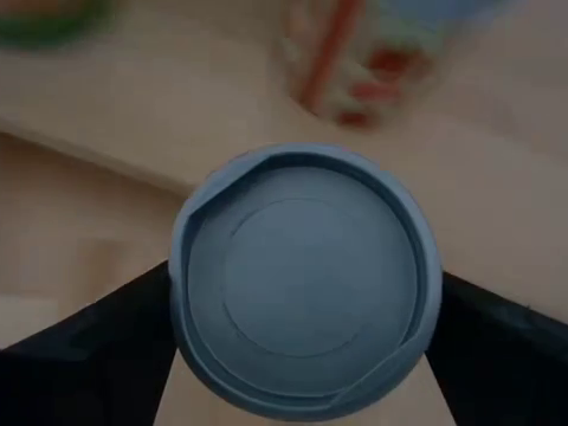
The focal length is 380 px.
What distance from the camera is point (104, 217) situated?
170 millimetres

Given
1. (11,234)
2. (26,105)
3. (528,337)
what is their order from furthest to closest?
(11,234)
(26,105)
(528,337)

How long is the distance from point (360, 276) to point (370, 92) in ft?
0.28

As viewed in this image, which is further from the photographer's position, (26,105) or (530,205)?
(530,205)

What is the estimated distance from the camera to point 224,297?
0.09m

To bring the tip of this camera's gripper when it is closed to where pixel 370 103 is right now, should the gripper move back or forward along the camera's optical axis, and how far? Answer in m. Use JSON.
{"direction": "forward", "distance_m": 0.045}

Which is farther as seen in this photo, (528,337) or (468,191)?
(468,191)

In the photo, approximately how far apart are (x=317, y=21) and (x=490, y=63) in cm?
10.2

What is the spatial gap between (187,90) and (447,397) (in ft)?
0.45

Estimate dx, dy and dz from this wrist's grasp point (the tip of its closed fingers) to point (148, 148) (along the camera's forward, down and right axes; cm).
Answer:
(3.2, -4.4, -5.6)

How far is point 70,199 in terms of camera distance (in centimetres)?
17.0

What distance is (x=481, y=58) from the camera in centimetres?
19.2

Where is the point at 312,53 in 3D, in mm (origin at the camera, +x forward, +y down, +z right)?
(150, -62, 11)

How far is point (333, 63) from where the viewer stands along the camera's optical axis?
0.476 ft

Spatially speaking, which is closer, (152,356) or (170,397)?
(152,356)

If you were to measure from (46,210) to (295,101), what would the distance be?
0.393ft

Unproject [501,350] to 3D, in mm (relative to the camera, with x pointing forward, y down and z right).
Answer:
(71, 25, 40)

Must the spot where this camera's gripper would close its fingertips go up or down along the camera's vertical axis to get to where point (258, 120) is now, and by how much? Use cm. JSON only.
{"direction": "up", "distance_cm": 5.7}

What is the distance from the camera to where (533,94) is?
190 millimetres

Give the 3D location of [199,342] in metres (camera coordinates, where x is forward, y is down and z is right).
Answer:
(0.088, 0.030, -0.020)

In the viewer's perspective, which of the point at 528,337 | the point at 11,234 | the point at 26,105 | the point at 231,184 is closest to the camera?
the point at 528,337

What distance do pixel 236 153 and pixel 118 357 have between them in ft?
0.31

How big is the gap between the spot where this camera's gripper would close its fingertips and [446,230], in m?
0.07

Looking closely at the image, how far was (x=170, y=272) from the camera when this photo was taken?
0.09 meters

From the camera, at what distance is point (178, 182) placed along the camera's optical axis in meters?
0.14

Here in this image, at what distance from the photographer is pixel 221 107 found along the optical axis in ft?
0.50

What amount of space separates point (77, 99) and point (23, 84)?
0.02m
